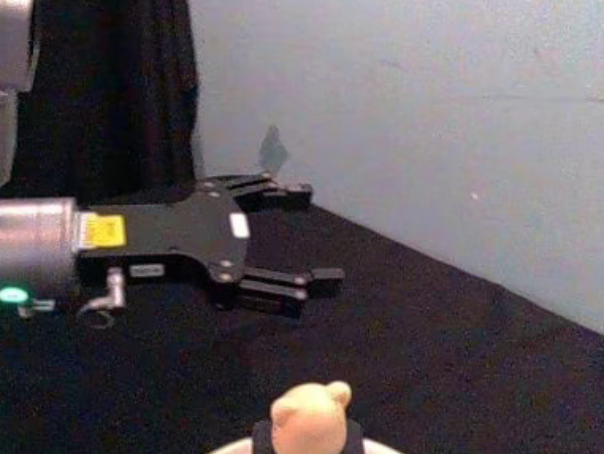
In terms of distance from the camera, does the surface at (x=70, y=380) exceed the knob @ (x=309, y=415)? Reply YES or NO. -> YES
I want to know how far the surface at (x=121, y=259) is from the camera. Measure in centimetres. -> 34 centimetres
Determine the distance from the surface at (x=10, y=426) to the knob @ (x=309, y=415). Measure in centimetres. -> 33 centimetres
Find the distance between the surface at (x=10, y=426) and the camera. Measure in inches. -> 15 inches
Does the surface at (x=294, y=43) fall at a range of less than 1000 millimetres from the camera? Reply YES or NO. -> YES
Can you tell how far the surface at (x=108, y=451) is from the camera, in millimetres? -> 373 millimetres
